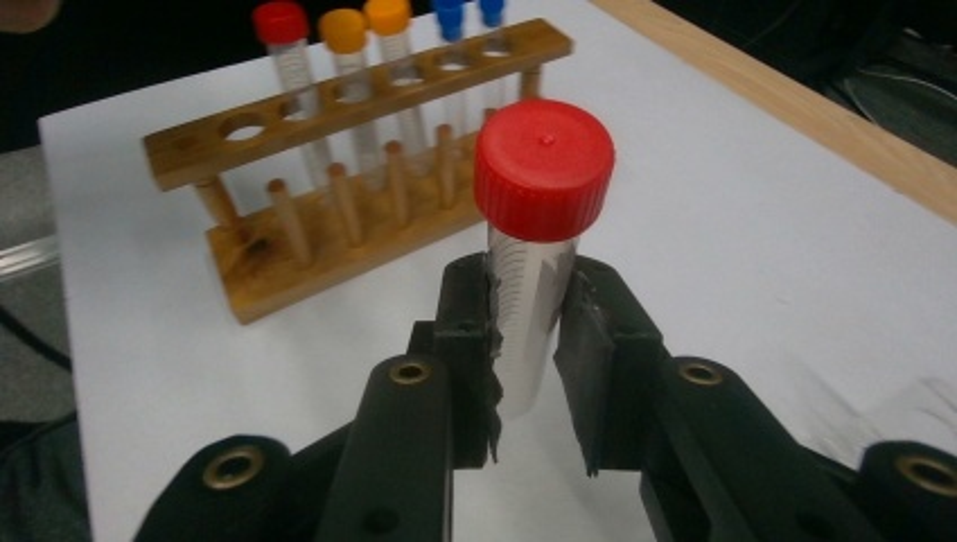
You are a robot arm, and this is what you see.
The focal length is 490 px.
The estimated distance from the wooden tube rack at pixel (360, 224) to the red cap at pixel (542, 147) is 23.1 cm.
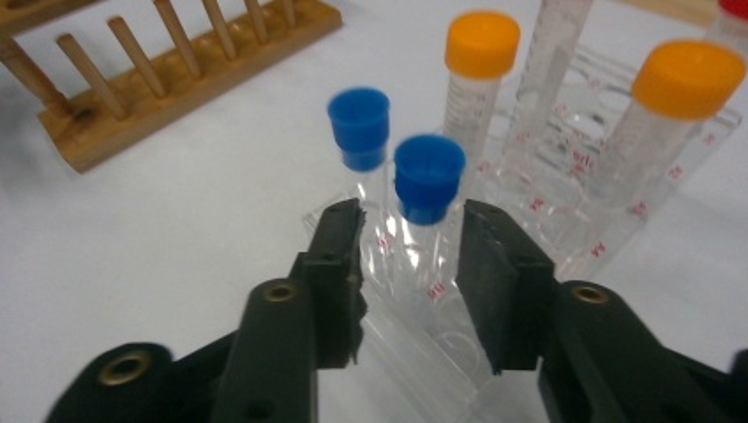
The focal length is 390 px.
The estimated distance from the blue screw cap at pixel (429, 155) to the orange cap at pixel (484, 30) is 4.9 cm.
